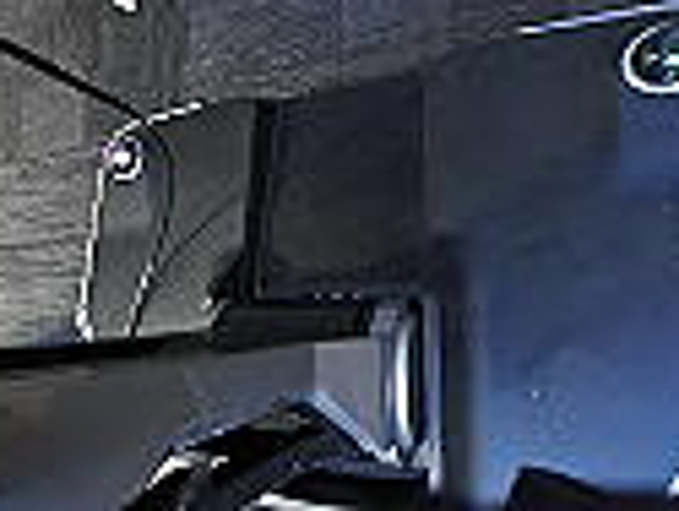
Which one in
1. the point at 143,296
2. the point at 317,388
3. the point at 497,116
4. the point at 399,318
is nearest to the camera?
the point at 317,388

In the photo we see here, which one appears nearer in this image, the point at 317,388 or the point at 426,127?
the point at 317,388

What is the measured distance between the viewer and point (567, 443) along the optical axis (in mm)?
358

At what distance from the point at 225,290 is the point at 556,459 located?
1.019 feet

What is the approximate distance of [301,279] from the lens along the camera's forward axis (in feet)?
1.595

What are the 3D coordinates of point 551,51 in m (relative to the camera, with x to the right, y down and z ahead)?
(0.177, -0.172, 0.425)

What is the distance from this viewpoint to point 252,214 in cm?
50.5

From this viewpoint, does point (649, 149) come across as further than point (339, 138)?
No

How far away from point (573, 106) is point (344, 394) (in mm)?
304

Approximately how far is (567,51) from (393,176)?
0.576ft

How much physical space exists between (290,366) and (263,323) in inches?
5.42

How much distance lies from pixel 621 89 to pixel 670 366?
21.1 cm

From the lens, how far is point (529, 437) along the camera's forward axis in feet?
1.201

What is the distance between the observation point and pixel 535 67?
42.8cm

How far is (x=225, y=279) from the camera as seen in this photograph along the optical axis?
475 mm

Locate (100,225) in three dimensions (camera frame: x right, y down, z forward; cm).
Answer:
(-30.2, -3.8, 56.7)

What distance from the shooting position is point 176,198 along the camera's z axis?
0.536m

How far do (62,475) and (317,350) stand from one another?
0.160 meters

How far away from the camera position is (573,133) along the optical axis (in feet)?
1.332

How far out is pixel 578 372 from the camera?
367mm

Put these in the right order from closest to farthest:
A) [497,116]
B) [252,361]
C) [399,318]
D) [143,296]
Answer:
[252,361] → [399,318] → [497,116] → [143,296]

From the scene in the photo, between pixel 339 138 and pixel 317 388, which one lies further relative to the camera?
pixel 339 138

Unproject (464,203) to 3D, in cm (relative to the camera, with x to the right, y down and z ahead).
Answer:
(10.6, -4.4, 42.3)
